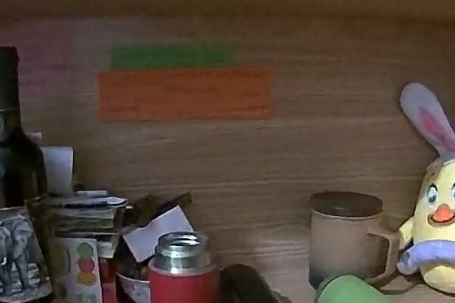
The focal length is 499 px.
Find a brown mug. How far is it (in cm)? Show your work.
Position in the image: (345, 240)
Opposite edges: (309, 239), (390, 239)
Span in pixels = 390 − 309 = 81 px
Physical span ≈ 9.8 cm
Depth = focal length × physical span ÷ span in pixels = 499 × 9.8 ÷ 81 = 60.4 cm
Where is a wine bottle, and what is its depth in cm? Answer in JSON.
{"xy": [16, 224], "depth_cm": 40.1}
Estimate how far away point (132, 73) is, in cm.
57.6
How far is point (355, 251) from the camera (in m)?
0.564
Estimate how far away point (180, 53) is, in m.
0.577
